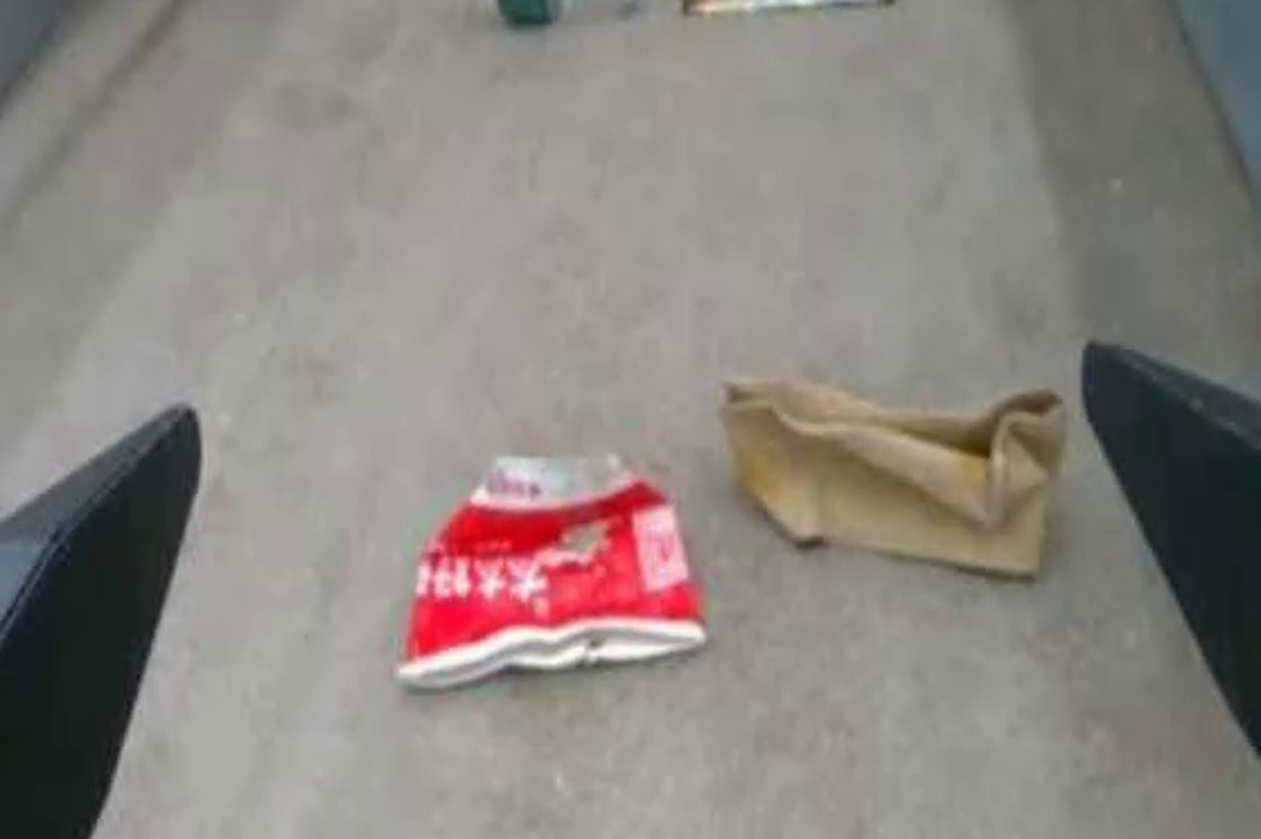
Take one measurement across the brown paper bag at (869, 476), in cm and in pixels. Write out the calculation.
Real span ~ 17.1 cm
Edge pixels: (733, 471), (1053, 484)
Span in the image = sqrt((1053 - 733)**2 + (484 - 471)**2) = 320 px
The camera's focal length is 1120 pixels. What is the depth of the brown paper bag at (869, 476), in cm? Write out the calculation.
Depth = focal length * real span / span in the image = 1120 * 17.1 / 320 = 59.9 cm
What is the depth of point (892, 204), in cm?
84.1
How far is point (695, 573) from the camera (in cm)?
63.4
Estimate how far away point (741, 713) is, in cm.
56.7
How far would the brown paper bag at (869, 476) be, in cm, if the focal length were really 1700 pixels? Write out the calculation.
Depth = focal length * real span / span in the image = 1700 * 17.1 / 320 = 90.8 cm
